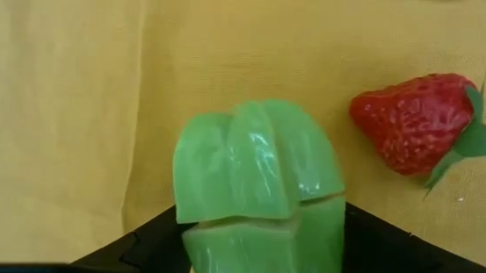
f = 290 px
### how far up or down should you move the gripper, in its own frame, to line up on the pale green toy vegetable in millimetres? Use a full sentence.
In the gripper frame, the vertical correction needed to align with the pale green toy vegetable is 20 mm up.

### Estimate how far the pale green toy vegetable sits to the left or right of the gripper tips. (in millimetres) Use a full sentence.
To line the gripper up with the pale green toy vegetable, it needs to move 5 mm to the left.

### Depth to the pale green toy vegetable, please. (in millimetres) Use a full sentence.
By my estimate, the pale green toy vegetable is 74 mm from the camera.

